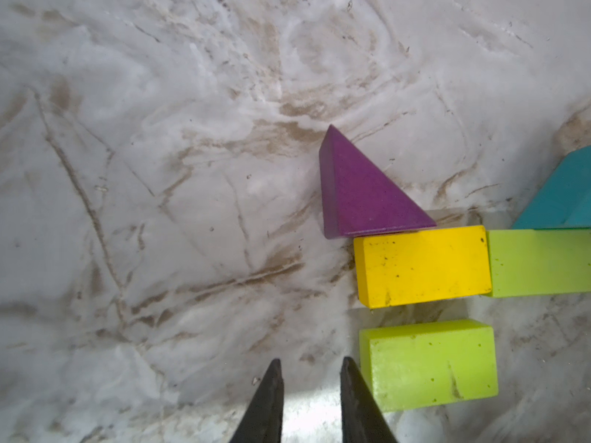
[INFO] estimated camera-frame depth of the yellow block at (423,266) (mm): 108
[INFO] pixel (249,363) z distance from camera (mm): 114
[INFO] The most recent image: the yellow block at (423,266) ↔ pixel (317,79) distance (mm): 100
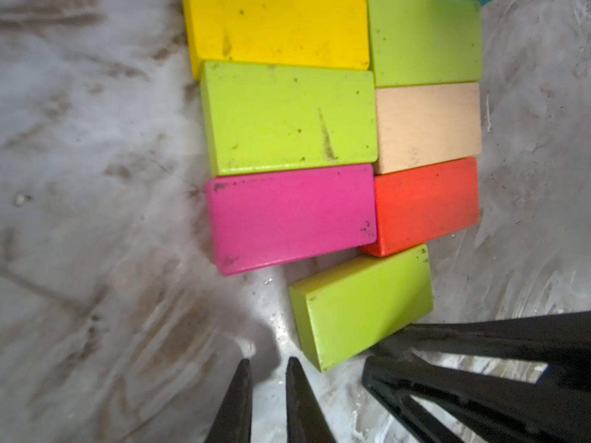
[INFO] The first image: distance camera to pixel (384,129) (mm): 129
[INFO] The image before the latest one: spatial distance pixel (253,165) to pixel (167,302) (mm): 71
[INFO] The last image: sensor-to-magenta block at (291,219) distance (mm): 82
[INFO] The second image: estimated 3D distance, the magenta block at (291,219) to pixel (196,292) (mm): 41
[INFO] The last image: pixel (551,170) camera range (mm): 181
